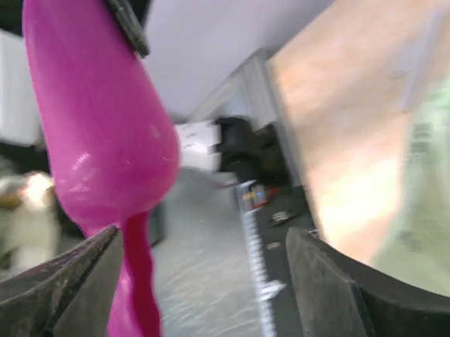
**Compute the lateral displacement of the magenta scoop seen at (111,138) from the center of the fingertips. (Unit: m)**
0.039 to the left

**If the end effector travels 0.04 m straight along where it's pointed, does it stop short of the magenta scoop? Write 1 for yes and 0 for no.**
0

